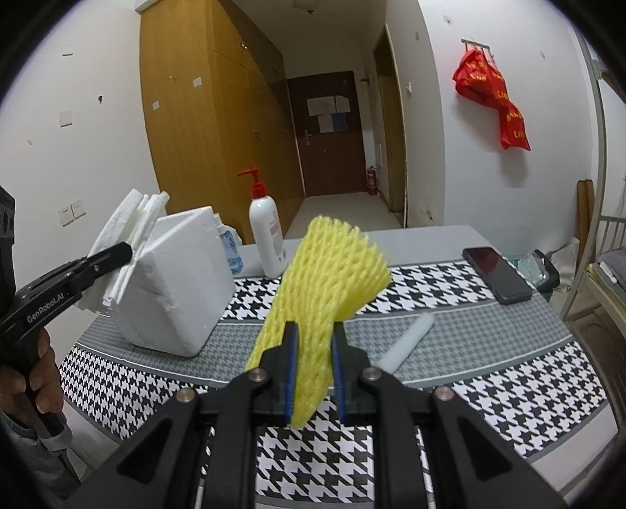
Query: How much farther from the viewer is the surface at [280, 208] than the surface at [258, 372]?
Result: 2.406 m.
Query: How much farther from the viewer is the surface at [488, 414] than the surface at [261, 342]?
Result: 0.030 m.
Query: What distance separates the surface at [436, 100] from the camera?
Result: 0.953 m.
